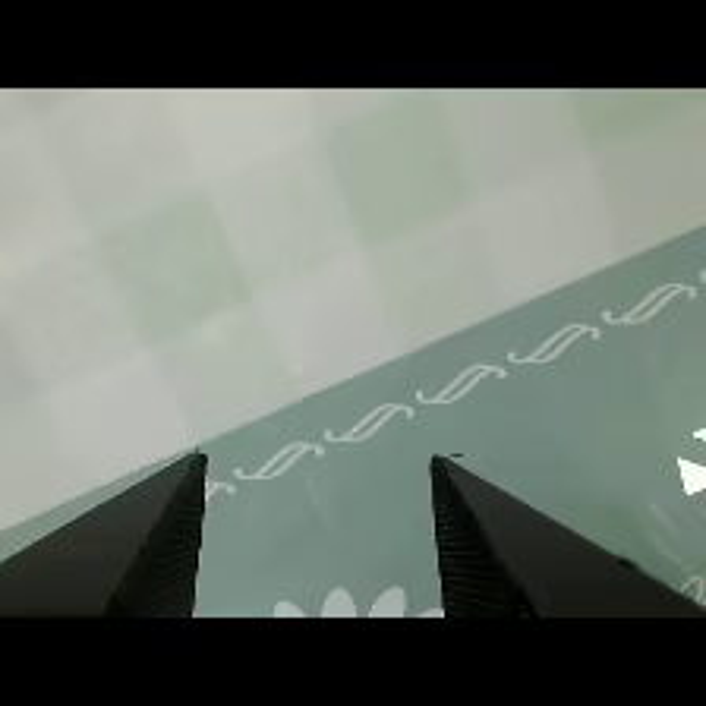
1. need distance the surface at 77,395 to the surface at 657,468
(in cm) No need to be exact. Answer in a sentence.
Measured in 3D, the distance from the surface at 77,395 to the surface at 657,468 is 21 centimeters.
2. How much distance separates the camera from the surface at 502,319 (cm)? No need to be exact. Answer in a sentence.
Measured from the camera, the surface at 502,319 is 26 centimeters away.
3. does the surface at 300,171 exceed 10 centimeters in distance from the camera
Yes.
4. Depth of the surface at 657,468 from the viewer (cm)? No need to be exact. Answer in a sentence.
The camera sees the surface at 657,468 at a depth of 28 centimeters.
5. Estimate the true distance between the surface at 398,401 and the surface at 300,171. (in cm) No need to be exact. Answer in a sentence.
The estimated distance from the surface at 300,171 to the surface at 398,401 is 9 centimeters.
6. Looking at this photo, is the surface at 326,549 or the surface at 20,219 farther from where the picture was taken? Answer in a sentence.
Between the surface at 326,549 and the surface at 20,219, the one lying at greater depth is the surface at 326,549.
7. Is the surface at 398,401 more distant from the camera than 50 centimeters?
No.
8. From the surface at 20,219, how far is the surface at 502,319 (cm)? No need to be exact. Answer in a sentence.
The segment joining the surface at 20,219 and the surface at 502,319 has a length of 16 centimeters.
